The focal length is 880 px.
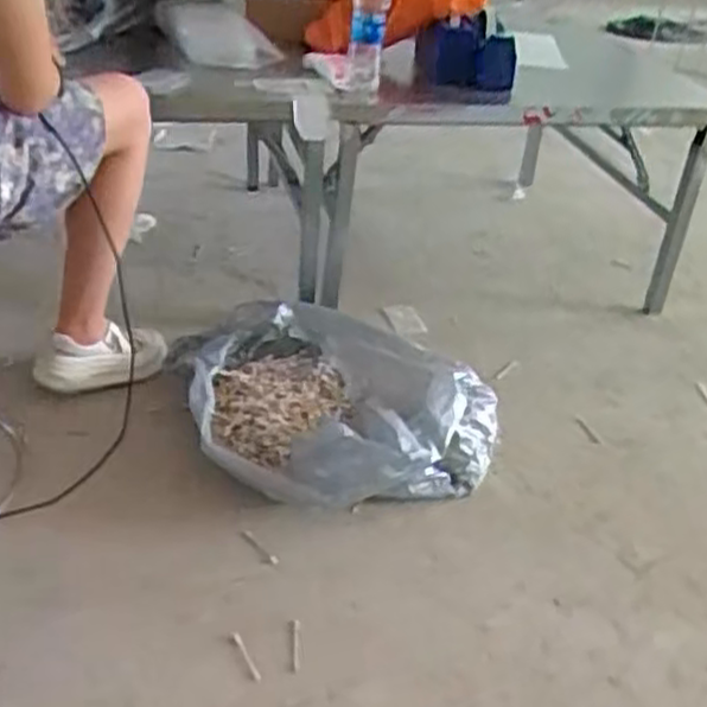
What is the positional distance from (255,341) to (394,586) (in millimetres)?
509

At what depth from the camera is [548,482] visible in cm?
147.1

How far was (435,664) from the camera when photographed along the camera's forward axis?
44.47 inches

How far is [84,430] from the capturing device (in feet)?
4.709

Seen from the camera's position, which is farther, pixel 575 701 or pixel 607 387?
pixel 607 387

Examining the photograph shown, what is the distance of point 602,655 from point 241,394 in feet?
2.145

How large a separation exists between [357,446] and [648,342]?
0.854 m

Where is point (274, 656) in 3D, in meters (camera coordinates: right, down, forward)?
(-0.099, 0.382, 1.105)

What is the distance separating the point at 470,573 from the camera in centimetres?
126.5

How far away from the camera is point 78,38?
4.807ft

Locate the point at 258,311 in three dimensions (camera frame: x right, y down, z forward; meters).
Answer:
(-0.165, -0.073, 1.522)

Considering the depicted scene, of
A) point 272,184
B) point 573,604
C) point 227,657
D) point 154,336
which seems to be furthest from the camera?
point 272,184

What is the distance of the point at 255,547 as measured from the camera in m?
1.247

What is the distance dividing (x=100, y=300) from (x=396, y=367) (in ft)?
1.647

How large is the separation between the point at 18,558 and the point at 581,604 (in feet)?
2.573

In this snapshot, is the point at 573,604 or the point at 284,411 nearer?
the point at 573,604

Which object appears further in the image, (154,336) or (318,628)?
(154,336)

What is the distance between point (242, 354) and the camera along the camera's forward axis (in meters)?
1.543

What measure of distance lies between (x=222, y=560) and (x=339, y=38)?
0.985 meters

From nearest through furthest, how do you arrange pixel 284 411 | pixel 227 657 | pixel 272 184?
pixel 227 657, pixel 284 411, pixel 272 184

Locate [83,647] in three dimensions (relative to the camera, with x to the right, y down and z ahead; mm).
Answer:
(-341, 371, 1102)

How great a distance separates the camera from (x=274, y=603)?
1178 mm

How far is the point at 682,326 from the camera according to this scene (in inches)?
74.18
